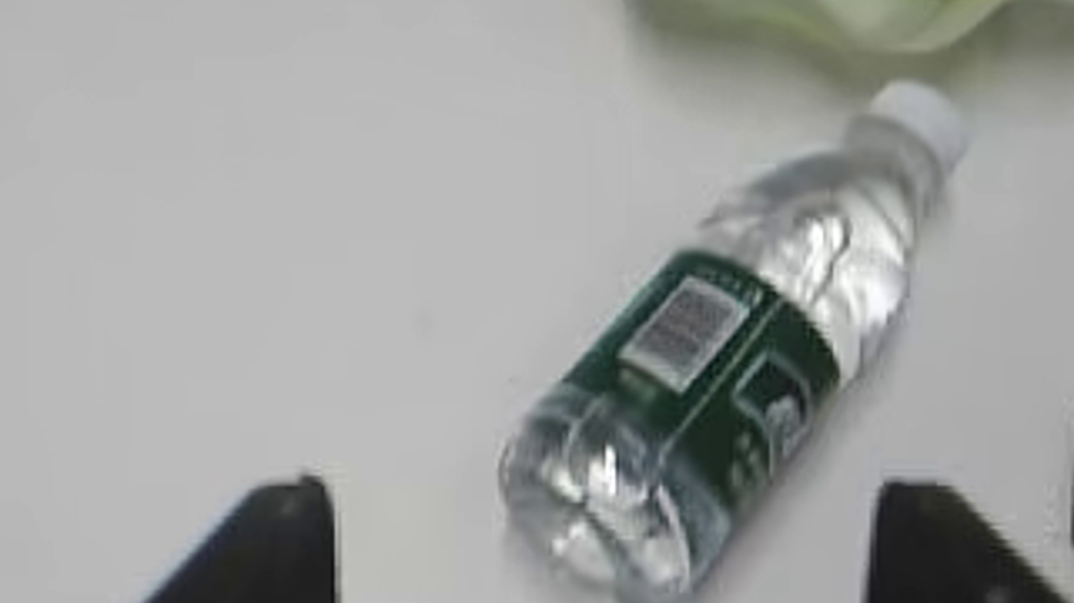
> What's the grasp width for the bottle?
approx. 2.2 inches
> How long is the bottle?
approx. 6.9 inches
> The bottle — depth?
approx. 16.0 inches
